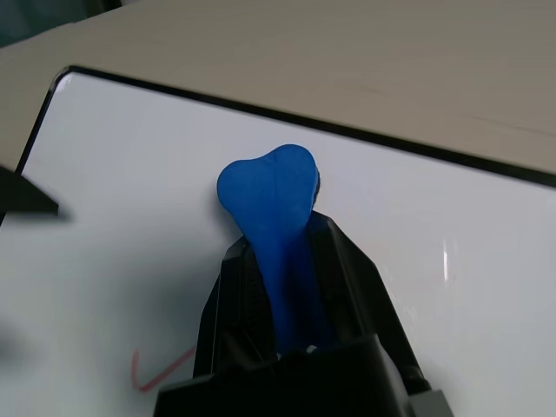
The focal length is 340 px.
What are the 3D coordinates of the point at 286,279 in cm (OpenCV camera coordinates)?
(0.4, 2.5, 11.9)

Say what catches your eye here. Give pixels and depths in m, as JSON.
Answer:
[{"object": "eraser", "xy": [267, 202], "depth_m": 0.126}]

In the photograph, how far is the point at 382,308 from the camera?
0.274ft

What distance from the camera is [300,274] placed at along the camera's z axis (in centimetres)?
11.9

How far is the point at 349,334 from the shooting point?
7.7cm

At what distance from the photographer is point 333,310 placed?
8.3cm

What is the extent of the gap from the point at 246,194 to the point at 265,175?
0.033 feet

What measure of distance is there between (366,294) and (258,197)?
0.056 metres

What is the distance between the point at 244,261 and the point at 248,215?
0.022 metres

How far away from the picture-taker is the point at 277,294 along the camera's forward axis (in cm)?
11.9

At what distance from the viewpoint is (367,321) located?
7.9 cm

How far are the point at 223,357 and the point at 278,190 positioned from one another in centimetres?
6.4

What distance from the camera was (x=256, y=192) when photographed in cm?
12.8

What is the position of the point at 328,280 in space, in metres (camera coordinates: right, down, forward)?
(0.015, 0.019, 0.090)

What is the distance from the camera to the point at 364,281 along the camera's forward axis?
0.300ft
